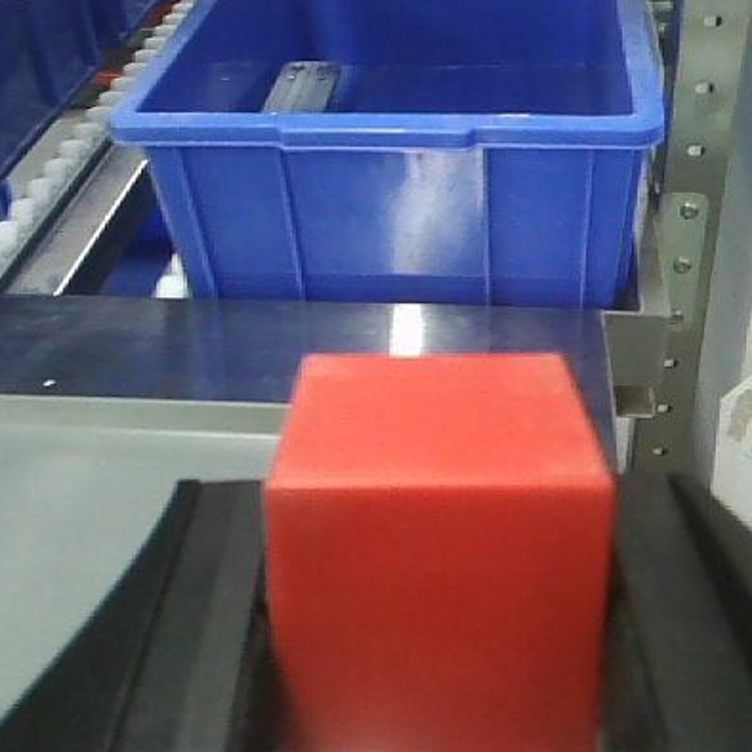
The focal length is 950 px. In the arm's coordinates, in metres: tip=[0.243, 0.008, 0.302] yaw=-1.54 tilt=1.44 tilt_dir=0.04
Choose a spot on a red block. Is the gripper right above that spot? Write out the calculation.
Red block: at (436, 558)
Going straight down, the gripper lands at: (431, 522)
Error right in the picture ≈ 0.001 m
Error up in the picture ≈ -0.023 m
Picture right, in the arm's axes = (cos(yaw), sin(yaw)) = (cos(-1.54), sin(-1.54)) = (0.031, -1.000)
Picture up, in the arm's axes = (-sin(yaw), cos(yaw)) = (1.000, 0.031)
Move = error right × picture right + error up × picture up = 0.001 × (0.031, -1.000) + (-0.023) × (1.000, 0.031) = (-0.023, -0.002) m
Goal = tip + move = (0.243, 0.008) + (-0.023, -0.002) = (0.220, 0.006) m
Length of the move = √((-0.023)² + (-0.002)²) = 0.023 m
Lined up (within 0.02 m)? 0.023 ≥ 0.02, so no
